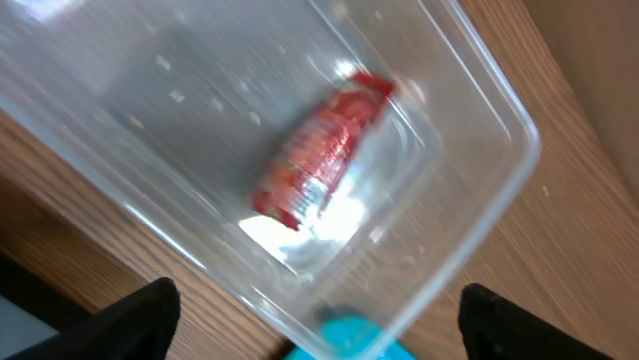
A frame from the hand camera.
Question: dist the crumpled red wrapper at (x=319, y=150) to the spot at pixel (x=332, y=117)? A rough figure will do. Answer in a sentence.
Answer: As the crow flies, the crumpled red wrapper at (x=319, y=150) to the spot at pixel (x=332, y=117) is 3 centimeters.

Question: Estimate the real-world distance between the spot at pixel (x=343, y=278) and the spot at pixel (x=494, y=53). A rough figure will do. Answer in a sentence.
Answer: A string stretched from the spot at pixel (x=343, y=278) to the spot at pixel (x=494, y=53) would measure 26 centimeters.

Question: Which is closer to where the photo was taken from, the spot at pixel (x=494, y=53) or the crumpled red wrapper at (x=319, y=150)? Answer in a sentence.
Answer: Between the spot at pixel (x=494, y=53) and the crumpled red wrapper at (x=319, y=150), the one more in the foreground is the crumpled red wrapper at (x=319, y=150).

Question: How much deeper does the spot at pixel (x=343, y=278) sit in the image than the spot at pixel (x=189, y=247)? A rough figure will do. Answer in a sentence.
Answer: The depth of the spot at pixel (x=343, y=278) minus the depth of the spot at pixel (x=189, y=247) comes out to 4 centimeters.

Question: What depth would a depth sensor at the camera report for the spot at pixel (x=212, y=197)? A rough figure will do. Answer in a sentence.
Answer: The z-distance from the camera to the spot at pixel (x=212, y=197) is 24 centimeters.

Question: Between the spot at pixel (x=212, y=197) and the spot at pixel (x=255, y=34), what's the distance? A rough figure will do. Answer in a sentence.
Answer: The estimated distance from the spot at pixel (x=255, y=34) to the spot at pixel (x=212, y=197) is 12 centimeters.

